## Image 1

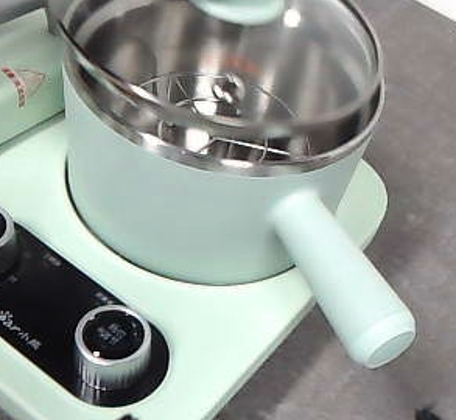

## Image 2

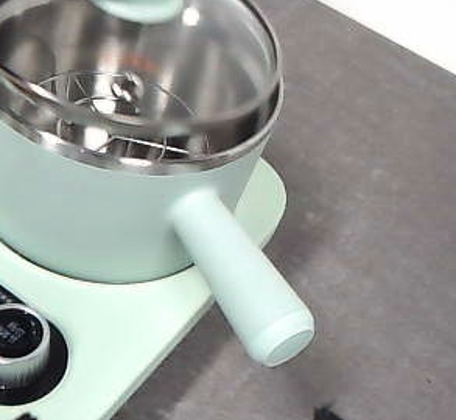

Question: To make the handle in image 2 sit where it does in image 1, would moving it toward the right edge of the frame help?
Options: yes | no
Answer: yes

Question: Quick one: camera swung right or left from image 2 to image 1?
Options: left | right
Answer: left

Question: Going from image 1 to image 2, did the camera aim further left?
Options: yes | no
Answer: no

